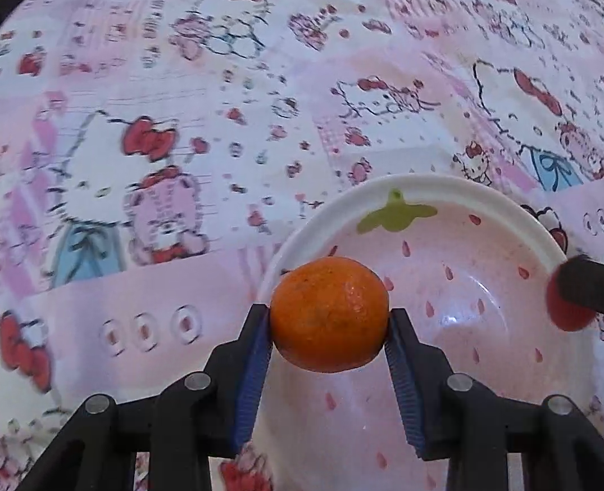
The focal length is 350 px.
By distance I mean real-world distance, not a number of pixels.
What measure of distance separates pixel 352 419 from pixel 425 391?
0.334 feet

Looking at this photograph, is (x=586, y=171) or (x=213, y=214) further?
(x=586, y=171)

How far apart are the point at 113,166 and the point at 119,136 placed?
0.085 feet

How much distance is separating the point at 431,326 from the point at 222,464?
0.135m

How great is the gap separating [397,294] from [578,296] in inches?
3.97

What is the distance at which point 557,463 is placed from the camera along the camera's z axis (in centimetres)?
4.4

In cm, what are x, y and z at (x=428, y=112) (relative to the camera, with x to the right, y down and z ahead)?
(9.2, -9.7, 22.8)

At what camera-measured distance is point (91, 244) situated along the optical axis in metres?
0.167

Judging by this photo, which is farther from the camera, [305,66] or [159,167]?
[305,66]

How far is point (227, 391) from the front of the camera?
0.078m

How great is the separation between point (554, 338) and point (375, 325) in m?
0.151

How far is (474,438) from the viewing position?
0.056m

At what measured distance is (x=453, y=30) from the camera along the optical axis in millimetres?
270

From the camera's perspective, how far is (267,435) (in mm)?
148

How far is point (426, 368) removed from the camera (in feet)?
0.268

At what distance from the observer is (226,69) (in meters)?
0.239

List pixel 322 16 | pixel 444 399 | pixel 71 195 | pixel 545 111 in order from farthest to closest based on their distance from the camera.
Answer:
1. pixel 322 16
2. pixel 545 111
3. pixel 71 195
4. pixel 444 399

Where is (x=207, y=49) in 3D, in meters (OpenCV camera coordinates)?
(-0.082, -0.161, 0.247)

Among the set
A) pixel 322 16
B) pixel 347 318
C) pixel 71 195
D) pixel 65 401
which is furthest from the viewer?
pixel 322 16

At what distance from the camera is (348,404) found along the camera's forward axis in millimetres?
164

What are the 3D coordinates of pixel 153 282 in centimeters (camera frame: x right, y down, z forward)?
(-7.6, 1.9, 16.6)

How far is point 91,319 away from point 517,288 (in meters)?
0.249
